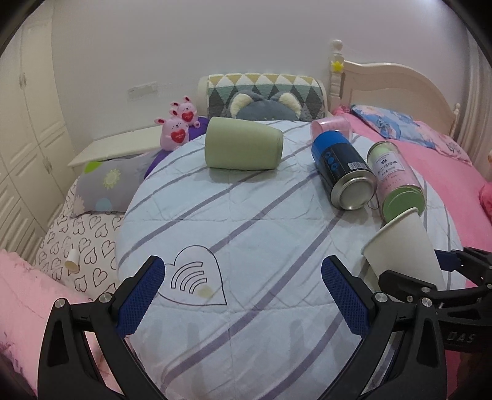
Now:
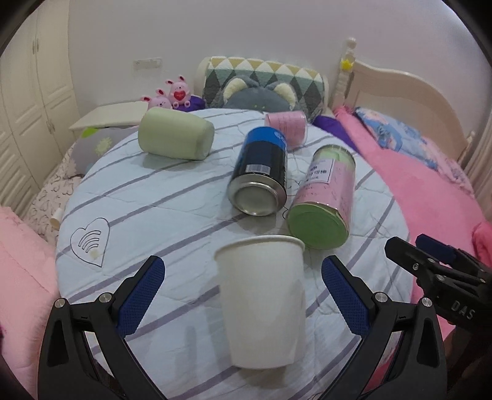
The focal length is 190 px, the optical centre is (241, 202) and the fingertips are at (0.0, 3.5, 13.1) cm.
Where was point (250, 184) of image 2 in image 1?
[357, 179]
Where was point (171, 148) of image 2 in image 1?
[245, 158]
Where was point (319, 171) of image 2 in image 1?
[391, 163]
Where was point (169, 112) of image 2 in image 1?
[233, 121]
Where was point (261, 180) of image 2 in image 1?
[365, 175]
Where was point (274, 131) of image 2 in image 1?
[340, 134]
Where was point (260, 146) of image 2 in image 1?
[343, 148]
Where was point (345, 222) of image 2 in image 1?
[423, 196]
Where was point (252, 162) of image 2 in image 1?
[350, 161]
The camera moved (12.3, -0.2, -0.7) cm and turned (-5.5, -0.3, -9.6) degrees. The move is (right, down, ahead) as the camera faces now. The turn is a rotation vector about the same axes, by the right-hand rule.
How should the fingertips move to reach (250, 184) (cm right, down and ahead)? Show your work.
Match in image 1: (357, 179)
Lens distortion: too large to triangulate
Depth ≈ 18.4 cm
Right of the camera = (x - centre x) · depth / focal length = (250 - 241) · 18.4 / 190 = 0.9 cm
Down from the camera = (y - centre y) · depth / focal length = (184 - 202) · 18.4 / 190 = -1.7 cm
Offset = (right, down, depth) - fingertips = (0.9, -1.7, 18.4) - (0.0, 3.5, 13.1) = (0.9, -5.2, 5.3) cm
Between the fingers? no
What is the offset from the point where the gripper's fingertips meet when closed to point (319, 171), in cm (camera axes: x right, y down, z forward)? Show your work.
Match in image 1: (391, 163)
Lens distortion: too large to triangulate
Depth ≈ 19.2 cm
Right of the camera ≈ 8.4 cm
Down from the camera ≈ -3.3 cm
Offset = (right, down, depth) - fingertips = (8.4, -3.3, 19.2) - (0.0, 3.5, 13.1) = (8.4, -6.8, 6.1) cm
Between the fingers? no
